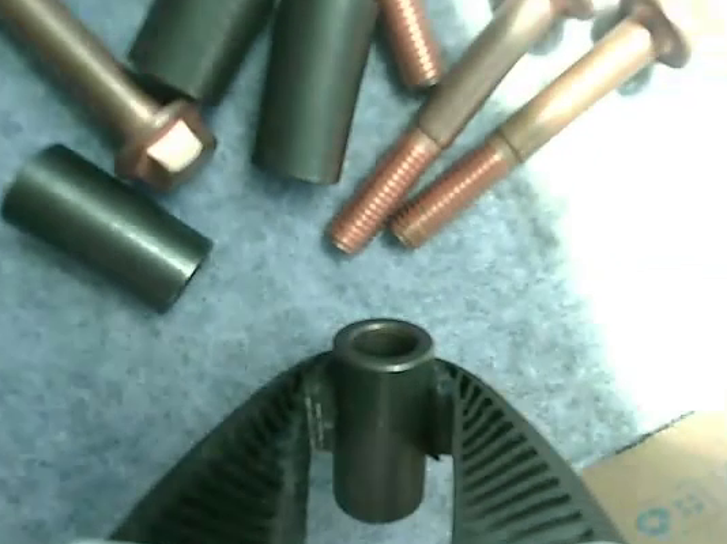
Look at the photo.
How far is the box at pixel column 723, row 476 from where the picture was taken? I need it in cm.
13.5 centimetres.
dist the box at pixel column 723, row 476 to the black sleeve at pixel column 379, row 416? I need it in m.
0.080 metres.
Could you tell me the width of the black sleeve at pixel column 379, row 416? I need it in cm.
1.8 centimetres.
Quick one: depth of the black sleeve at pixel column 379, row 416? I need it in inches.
4.4 inches.
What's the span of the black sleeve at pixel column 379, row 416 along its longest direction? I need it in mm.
39 millimetres.
